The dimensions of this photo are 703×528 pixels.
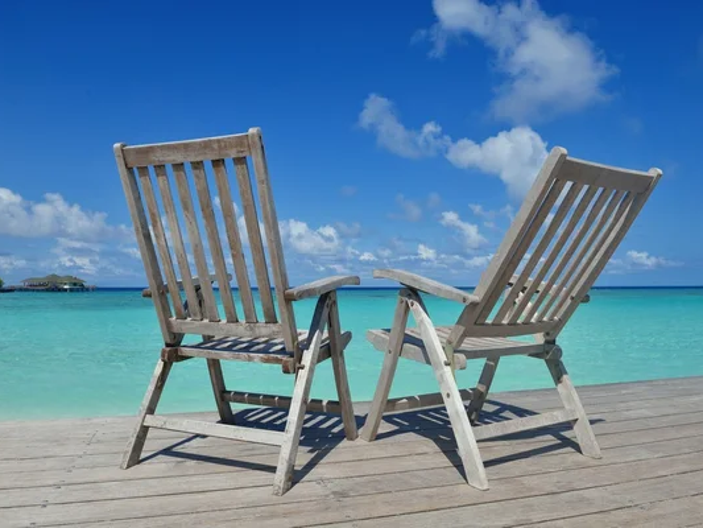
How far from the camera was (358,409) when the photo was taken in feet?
11.0

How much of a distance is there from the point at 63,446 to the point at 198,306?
1.01 meters

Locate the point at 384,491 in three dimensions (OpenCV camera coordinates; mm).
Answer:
(122, 849, 1943)

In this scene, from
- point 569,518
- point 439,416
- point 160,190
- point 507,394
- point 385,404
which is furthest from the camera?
point 507,394

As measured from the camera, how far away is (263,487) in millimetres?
1973

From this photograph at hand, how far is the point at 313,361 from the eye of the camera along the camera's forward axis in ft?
6.99

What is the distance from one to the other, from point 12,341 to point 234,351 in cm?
1046

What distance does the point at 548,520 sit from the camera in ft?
5.64

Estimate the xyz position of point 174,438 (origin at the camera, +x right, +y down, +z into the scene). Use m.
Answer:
(-0.89, 0.88, 2.59)

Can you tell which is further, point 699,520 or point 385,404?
point 385,404

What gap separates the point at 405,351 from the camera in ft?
8.19

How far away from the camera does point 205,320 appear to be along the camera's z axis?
224 cm

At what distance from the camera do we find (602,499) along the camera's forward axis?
1920 mm

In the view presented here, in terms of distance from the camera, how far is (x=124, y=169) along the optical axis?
2.09 meters

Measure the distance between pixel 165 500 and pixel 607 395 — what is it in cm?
322

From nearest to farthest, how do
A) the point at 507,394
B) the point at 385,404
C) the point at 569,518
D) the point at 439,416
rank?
the point at 569,518 → the point at 385,404 → the point at 439,416 → the point at 507,394

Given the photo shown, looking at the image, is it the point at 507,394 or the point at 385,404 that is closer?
the point at 385,404

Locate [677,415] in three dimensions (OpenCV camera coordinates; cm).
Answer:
(201, 93, 327)

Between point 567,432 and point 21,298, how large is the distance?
4348 centimetres

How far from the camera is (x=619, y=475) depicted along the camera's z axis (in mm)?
2182

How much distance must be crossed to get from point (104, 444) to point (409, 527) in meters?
1.63

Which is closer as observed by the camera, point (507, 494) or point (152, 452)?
point (507, 494)

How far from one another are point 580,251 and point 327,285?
1.13 metres
